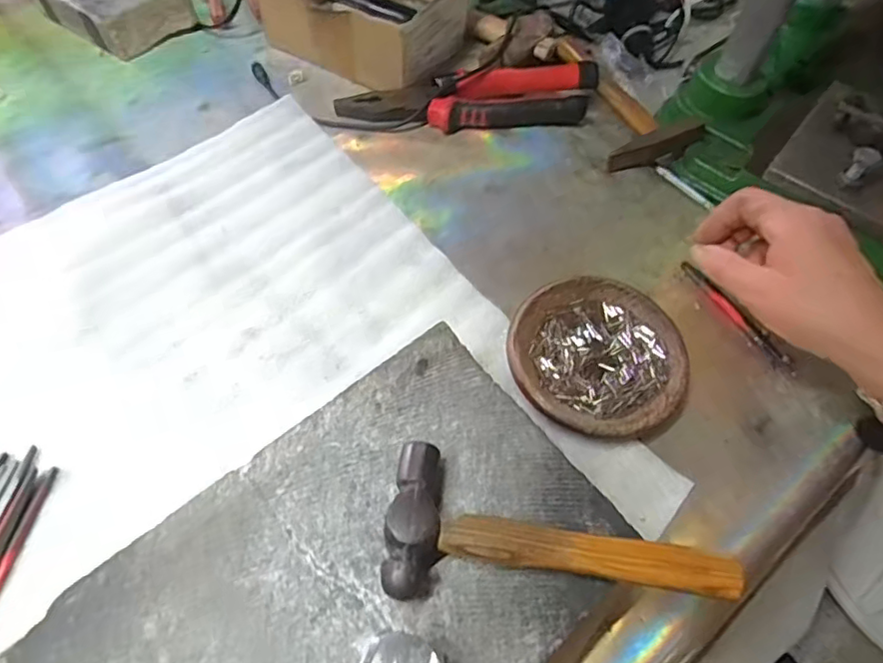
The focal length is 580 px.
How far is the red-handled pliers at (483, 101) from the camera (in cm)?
51.0
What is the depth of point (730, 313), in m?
0.402
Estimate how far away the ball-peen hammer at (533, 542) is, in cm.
25.6
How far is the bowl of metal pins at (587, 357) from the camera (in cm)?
37.6
